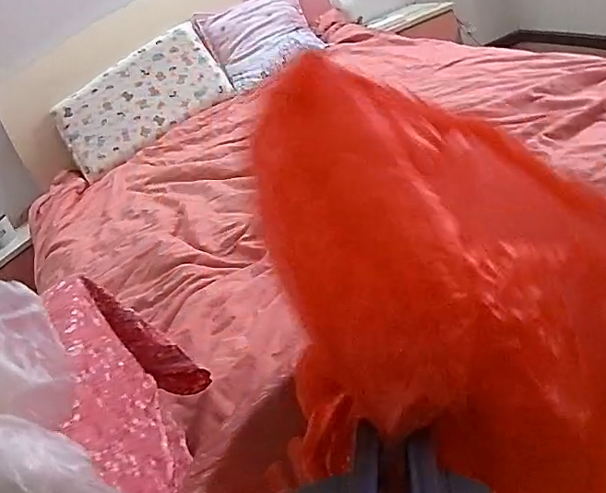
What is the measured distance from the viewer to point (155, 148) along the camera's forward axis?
6.598ft

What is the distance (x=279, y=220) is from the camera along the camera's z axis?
0.396 ft

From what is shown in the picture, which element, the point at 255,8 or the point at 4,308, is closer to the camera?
the point at 4,308

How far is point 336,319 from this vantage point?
11.2 centimetres

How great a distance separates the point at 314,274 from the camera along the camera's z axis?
116 mm

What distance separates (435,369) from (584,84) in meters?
1.118

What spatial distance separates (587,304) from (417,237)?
4.3 cm

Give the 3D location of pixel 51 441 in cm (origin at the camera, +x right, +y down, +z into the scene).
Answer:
(-6.9, 4.9, 13.5)

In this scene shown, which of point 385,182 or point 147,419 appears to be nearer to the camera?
point 385,182

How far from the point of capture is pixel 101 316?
0.540m

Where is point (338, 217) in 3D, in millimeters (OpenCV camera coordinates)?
(7, -6, 116)

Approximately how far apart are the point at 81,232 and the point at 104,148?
1.867 ft

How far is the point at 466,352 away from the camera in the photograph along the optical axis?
0.105 meters

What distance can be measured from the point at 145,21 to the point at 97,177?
688 mm

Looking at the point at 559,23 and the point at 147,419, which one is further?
the point at 559,23

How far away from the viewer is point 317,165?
120mm

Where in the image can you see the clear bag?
(12, 434)

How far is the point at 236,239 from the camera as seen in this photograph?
1.074 metres

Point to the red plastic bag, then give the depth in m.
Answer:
[464, 266], 0.110 m
